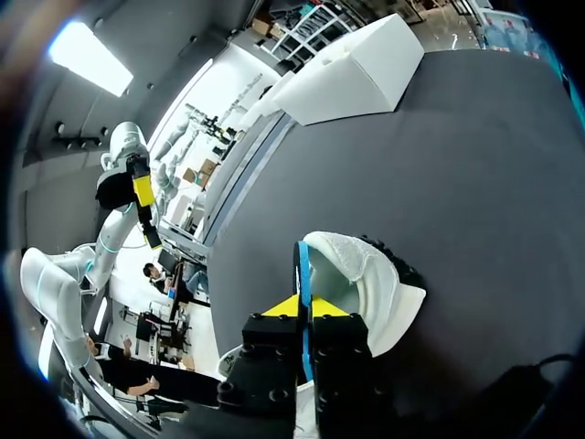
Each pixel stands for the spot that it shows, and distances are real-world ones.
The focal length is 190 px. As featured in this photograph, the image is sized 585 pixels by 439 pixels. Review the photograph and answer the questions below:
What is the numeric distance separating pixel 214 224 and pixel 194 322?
337.2cm

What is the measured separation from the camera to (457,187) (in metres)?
0.164

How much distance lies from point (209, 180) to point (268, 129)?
3.384 metres

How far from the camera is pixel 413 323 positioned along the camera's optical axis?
147 millimetres

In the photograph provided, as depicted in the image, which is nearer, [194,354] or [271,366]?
[271,366]

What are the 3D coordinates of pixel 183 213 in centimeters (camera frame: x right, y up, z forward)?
(-286.0, 27.0, 381.1)

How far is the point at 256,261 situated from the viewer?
0.427 m

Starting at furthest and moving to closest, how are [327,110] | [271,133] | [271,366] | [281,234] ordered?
1. [271,133]
2. [327,110]
3. [281,234]
4. [271,366]

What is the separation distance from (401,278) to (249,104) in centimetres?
468.9

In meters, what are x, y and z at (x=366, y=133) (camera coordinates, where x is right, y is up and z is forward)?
(0.117, 0.177, 0.327)

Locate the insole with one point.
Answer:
[301,265]

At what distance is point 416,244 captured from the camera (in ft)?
0.598

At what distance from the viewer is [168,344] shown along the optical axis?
9.111 feet

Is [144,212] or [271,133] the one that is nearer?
[144,212]

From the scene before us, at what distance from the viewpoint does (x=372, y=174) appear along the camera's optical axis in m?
0.275

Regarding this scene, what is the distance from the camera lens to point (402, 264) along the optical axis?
166 millimetres

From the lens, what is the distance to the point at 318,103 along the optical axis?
0.411 m

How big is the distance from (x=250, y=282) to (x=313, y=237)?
0.332 m
